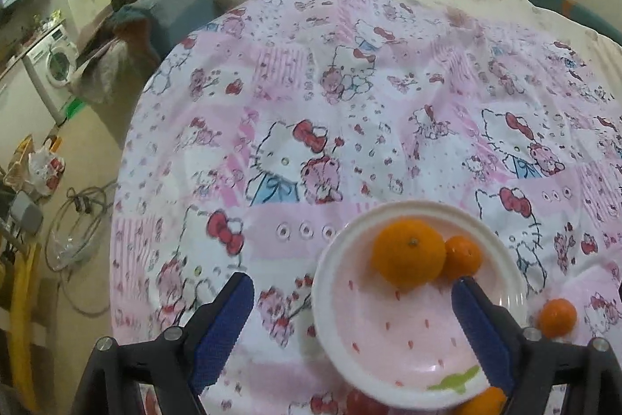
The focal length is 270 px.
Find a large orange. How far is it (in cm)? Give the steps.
Location: (408, 250)
Edge pixels: (388, 280), (430, 226)
Apparent size = sqrt((430 - 388)^2 + (280 - 226)^2) = 68 px
True size ≈ 5.8 cm
Distance from the camera = focal length * true size / apparent size = 270 * 5.8 / 68 = 23.0 cm
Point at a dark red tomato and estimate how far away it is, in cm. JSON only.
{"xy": [366, 412], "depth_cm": 16.5}
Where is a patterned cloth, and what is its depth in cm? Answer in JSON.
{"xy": [307, 109], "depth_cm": 36.3}
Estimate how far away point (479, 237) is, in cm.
25.8
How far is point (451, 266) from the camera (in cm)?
23.3
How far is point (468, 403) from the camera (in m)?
0.159
